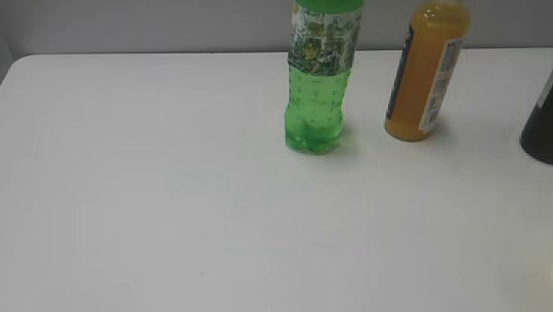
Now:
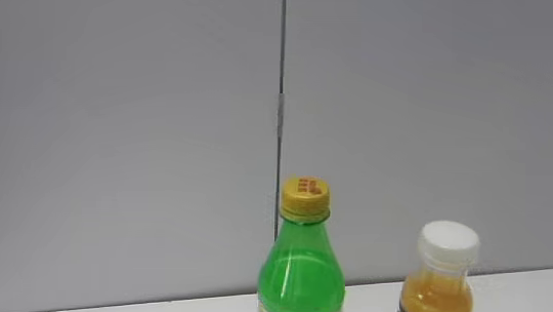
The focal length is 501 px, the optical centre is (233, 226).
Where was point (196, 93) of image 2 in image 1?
out of view
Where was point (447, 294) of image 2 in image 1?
[450, 7]
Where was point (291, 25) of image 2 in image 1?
out of view
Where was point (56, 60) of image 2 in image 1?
out of view
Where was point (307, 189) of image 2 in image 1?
out of view
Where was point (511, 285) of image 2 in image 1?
[516, 54]
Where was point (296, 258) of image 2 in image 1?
out of view
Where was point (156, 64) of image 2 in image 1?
out of view
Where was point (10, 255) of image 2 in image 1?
out of view
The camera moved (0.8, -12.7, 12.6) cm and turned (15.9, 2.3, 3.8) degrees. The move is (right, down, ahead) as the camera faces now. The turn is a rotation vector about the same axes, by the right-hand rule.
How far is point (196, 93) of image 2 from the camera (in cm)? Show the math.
In image 1: out of view, so can't triangulate
Depth by eye: about 48.8 cm
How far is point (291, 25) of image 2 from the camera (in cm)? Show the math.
In image 1: out of view, so can't triangulate
Depth by eye: about 46.8 cm
